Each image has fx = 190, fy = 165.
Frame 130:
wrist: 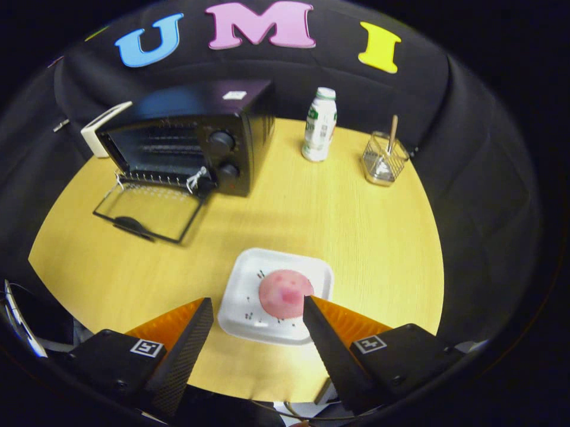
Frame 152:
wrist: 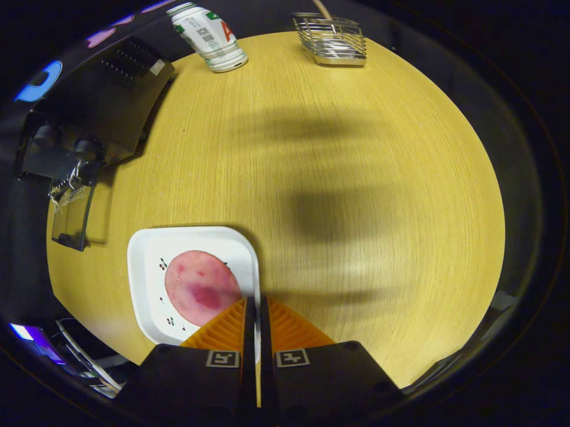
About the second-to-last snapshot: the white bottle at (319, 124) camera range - 36.4 cm.
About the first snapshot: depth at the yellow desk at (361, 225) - 34.9 cm.
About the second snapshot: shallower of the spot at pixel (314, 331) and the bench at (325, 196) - The spot at pixel (314, 331).
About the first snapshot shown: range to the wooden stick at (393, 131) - 39.3 cm.
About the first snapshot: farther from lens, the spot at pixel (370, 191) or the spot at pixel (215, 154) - The spot at pixel (370, 191).
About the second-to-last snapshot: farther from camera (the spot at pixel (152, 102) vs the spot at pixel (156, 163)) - The spot at pixel (156, 163).
